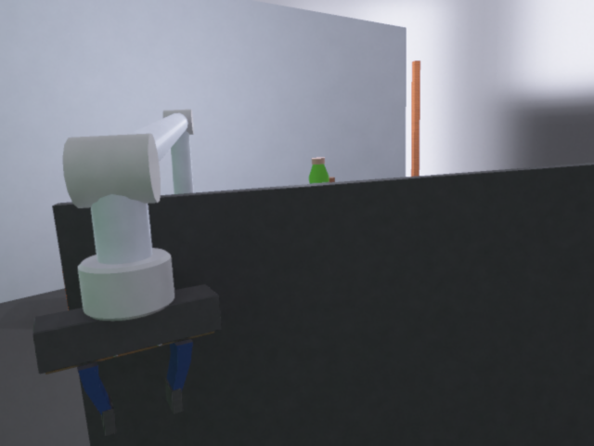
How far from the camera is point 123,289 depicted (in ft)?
1.043

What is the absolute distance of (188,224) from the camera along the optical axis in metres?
0.451

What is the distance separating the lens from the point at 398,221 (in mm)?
506

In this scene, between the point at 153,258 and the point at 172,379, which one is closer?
the point at 153,258

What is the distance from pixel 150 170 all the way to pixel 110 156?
2.9cm

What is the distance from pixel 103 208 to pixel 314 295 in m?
0.259

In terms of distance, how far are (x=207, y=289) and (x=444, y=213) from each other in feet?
0.964

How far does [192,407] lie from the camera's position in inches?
19.25

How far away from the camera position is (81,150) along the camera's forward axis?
0.310 meters

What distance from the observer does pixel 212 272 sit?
46.6 centimetres

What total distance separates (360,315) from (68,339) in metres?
0.316

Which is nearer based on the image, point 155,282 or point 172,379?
point 155,282

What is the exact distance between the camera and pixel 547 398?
0.607 metres

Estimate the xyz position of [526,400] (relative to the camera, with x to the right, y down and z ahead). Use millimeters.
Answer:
(313, 242, 599)

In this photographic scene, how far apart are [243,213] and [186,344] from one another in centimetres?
15.2

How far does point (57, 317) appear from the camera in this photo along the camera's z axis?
33.4cm

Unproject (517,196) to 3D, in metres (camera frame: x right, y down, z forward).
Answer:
(0.269, -0.032, 0.536)

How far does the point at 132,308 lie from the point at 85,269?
0.148ft

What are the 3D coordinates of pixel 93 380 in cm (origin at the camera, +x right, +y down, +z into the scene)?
(-15.9, 12.3, 33.5)

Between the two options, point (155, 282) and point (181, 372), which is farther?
point (181, 372)

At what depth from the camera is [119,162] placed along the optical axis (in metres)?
0.311
